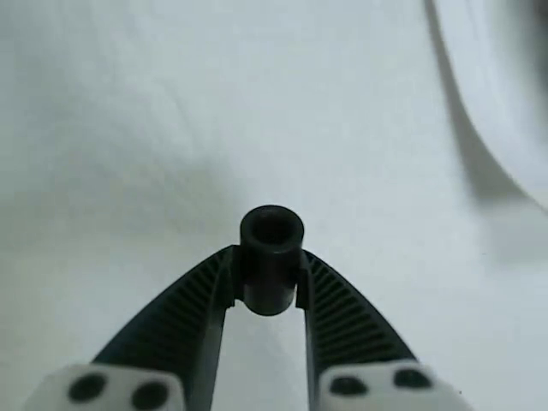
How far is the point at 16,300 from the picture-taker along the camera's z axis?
179 millimetres

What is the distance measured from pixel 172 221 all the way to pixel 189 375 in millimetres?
94

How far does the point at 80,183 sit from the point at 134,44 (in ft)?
0.199

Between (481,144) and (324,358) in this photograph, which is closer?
(324,358)

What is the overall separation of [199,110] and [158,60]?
0.022 metres

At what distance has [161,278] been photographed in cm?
17.4

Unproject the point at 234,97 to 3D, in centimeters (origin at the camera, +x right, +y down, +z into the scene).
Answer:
(-1.8, -4.1, 14.7)

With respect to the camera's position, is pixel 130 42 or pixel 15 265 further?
pixel 15 265

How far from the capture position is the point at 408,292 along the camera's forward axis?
172mm

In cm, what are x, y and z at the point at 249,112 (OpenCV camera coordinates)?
(-1.2, -3.6, 14.9)

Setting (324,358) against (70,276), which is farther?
(70,276)

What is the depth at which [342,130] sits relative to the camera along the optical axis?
0.493 ft

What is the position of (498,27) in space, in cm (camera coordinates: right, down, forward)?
(7.5, -6.2, 13.4)

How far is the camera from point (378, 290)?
172 millimetres

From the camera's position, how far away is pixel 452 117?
0.483 ft

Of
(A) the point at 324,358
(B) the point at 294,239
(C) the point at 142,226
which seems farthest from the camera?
(C) the point at 142,226

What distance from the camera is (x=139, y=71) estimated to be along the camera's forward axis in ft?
0.477

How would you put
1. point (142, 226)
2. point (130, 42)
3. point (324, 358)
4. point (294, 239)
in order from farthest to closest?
point (142, 226), point (130, 42), point (294, 239), point (324, 358)

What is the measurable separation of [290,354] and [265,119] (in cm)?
11.1

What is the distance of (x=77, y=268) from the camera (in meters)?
0.173

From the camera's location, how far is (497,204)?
0.158m

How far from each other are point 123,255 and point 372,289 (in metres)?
0.111

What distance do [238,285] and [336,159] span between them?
0.208 feet
